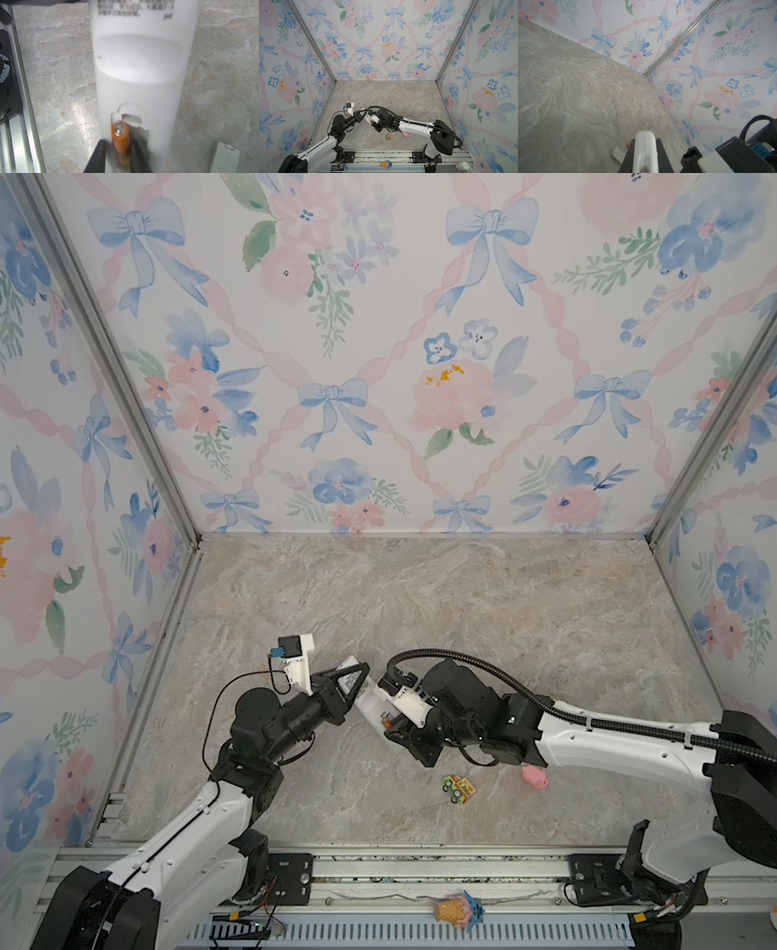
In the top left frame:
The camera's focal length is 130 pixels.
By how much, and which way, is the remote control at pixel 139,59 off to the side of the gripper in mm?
11 right
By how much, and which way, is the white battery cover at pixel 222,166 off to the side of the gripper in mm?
131 right
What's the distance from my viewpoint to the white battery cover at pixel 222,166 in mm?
165
